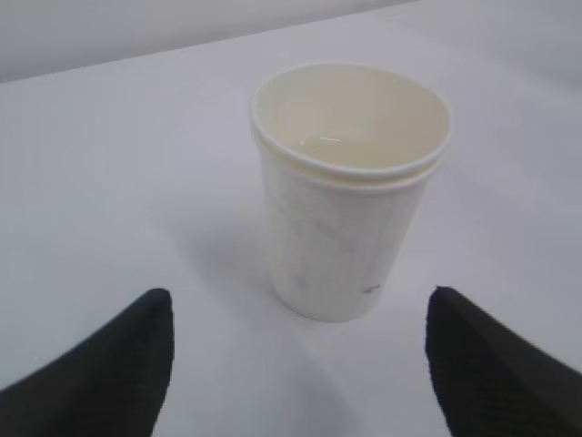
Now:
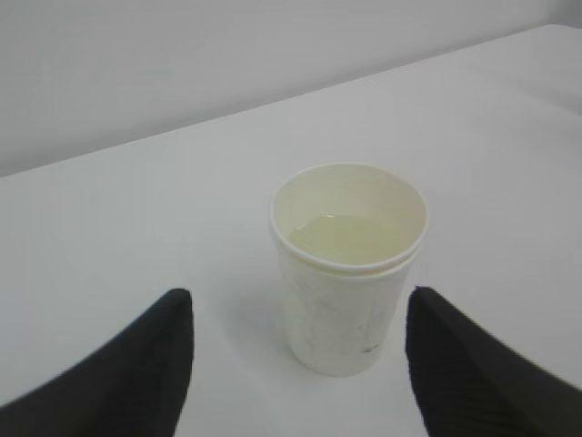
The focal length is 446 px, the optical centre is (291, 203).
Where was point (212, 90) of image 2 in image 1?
[187, 17]
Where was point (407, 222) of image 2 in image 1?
[422, 135]
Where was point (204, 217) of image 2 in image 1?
[176, 151]
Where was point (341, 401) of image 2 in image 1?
[337, 349]
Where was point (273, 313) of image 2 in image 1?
[256, 254]
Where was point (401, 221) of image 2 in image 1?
[413, 135]
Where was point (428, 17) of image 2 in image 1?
out of view
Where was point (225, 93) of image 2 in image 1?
[202, 22]
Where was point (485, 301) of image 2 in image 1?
[499, 241]
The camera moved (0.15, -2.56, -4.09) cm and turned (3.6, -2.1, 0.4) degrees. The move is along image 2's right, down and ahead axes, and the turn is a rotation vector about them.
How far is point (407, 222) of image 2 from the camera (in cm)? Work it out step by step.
Match in image 1: (422, 135)
Lens distortion: small
With the camera's turn undone = (422, 135) rotated by (-3.6, 2.1, -0.4) degrees = (438, 162)
Disparity in y = 162 − 222 = -60 px
Pixels from centre = 162 − 203 = -41 px
Depth = (focal length × move down − pixels from centre × move ahead) ÷ disparity = (446 × (-2.56) − (-41) × (-4.09)) ÷ (-60) = (-1141.76 − 167.69) ÷ (-60) = -1309.45 ÷ (-60) = 21.8 cm
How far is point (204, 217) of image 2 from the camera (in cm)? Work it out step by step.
Match in image 1: (176, 151)
Lens distortion: small
With the camera's turn undone = (176, 151) rotated by (-3.6, 2.1, -0.4) degrees = (194, 180)
Disparity in y = 180 − 217 = -37 px
Pixels from centre = 180 − 203 = -23 px
Depth = (focal length × move down − pixels from centre × move ahead) ÷ disparity = (446 × (-2.56) − (-23) × (-4.09)) ÷ (-37) = (-1141.76 − 94.07) ÷ (-37) = -1235.83 ÷ (-37) = 33.4 cm
